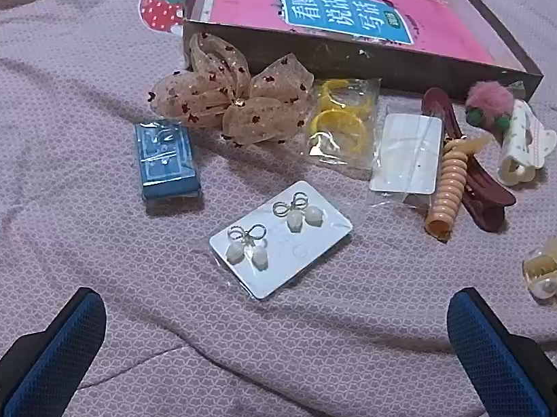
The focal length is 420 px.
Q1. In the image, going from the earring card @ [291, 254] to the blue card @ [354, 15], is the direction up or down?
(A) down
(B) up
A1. B

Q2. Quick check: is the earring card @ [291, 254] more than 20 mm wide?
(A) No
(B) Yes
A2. B

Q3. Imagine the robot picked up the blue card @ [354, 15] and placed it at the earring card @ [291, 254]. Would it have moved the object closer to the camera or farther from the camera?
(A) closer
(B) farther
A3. A

